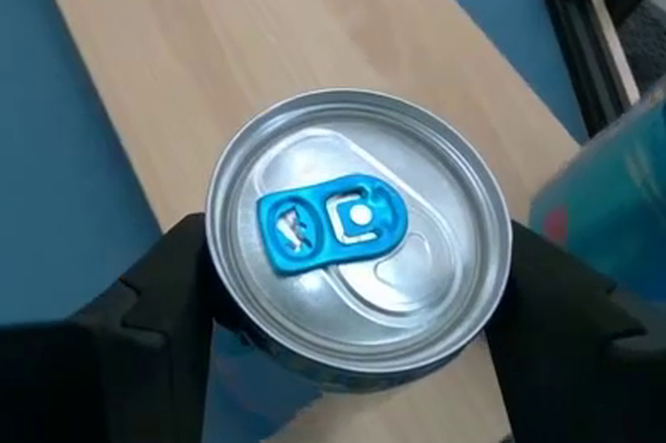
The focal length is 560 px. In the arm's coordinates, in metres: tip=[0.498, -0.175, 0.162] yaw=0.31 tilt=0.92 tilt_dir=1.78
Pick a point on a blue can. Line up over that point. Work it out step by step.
Blue can: pixel (357, 258)
Going straight down, the gripper lands at: (355, 241)
Gap right in the image ≈ -0.003 m
Gap up in the image ≈ -0.009 m
Image right, in the arm's axes = (cos(yaw), sin(yaw)) = (cos(0.31), sin(0.31)) = (0.952, 0.305)
Image up, in the arm's axes = (-sin(yaw), cos(yaw)) = (-0.305, 0.952)
Move = gap right × image right + gap up × image up = -0.003 × (0.952, 0.305) + (-0.009) × (-0.305, 0.952) = (0.000, -0.009) m
New position = tip + move = (0.498, -0.175) + (0.000, -0.009) = (0.498, -0.184) m
Distance to move = √(0.000² + (-0.009)²) = 0.009 m
Already lined up (within 0.02 m)? 0.009 < 0.02, so yes
